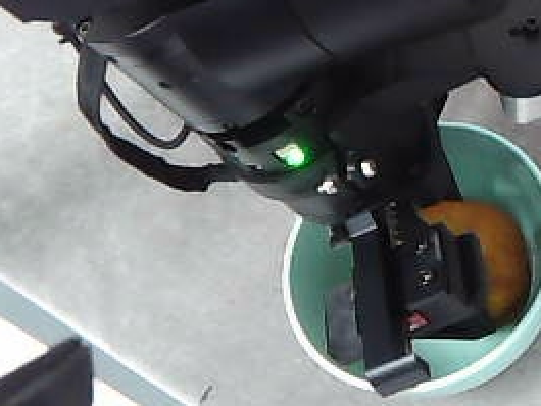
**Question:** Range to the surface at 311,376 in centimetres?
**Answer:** Somewhere near 43.5 cm.

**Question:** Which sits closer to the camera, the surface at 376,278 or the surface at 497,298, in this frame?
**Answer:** The surface at 376,278 sits closer.

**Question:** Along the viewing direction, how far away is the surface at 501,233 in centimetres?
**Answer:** 37.4 cm.

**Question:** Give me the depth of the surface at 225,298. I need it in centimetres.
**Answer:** Estimated at 47.9 cm.

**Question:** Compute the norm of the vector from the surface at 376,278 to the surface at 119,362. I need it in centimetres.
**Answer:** About 22.2 cm, straight-line.

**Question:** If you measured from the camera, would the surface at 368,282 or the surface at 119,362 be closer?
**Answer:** It's the surface at 368,282.

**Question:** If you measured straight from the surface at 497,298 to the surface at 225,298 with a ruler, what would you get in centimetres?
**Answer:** Looks like 15.9 cm.

